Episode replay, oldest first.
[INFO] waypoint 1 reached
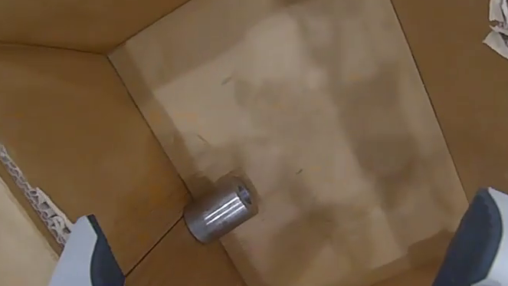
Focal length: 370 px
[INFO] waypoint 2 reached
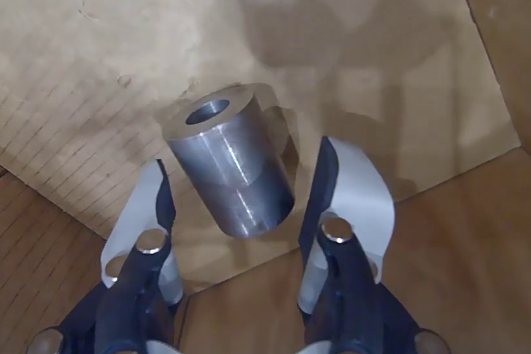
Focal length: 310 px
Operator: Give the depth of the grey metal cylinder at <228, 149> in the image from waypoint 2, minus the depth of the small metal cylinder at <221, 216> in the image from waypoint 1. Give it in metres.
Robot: -0.19 meters.
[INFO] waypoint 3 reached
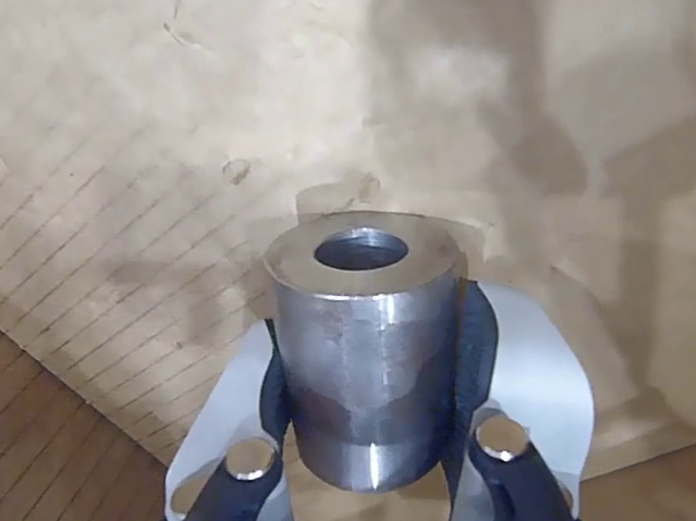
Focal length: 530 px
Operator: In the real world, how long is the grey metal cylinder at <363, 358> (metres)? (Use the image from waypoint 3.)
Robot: 0.06 meters.
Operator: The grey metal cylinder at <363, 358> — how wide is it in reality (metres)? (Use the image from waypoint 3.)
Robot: 0.03 meters.
